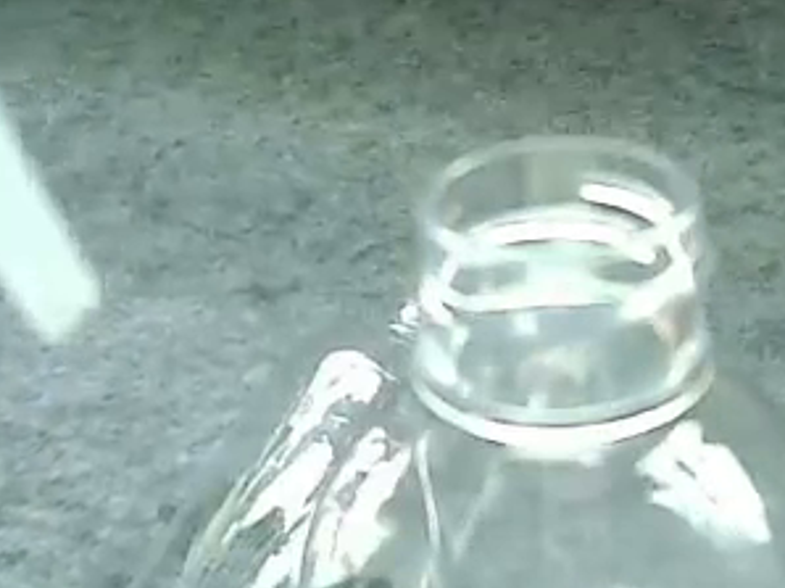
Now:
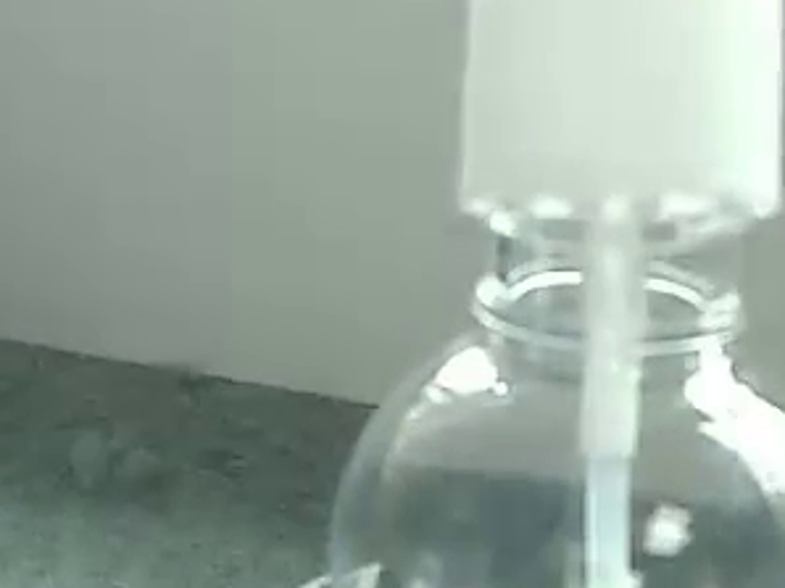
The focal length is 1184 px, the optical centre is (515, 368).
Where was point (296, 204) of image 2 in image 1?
out of view
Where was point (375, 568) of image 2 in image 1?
moved
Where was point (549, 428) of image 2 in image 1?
moved
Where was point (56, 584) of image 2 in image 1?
[135, 74]
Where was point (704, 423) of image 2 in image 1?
moved
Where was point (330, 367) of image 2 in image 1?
out of view
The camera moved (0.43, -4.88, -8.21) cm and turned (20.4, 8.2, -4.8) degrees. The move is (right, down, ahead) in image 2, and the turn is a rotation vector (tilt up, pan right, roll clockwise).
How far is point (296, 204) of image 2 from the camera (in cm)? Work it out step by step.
In image 1: out of view, so can't triangulate
Estimated depth ≈ 50.7 cm
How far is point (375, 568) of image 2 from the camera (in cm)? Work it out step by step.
In image 1: it moved, so can't triangulate
Estimated depth ≈ 10.5 cm
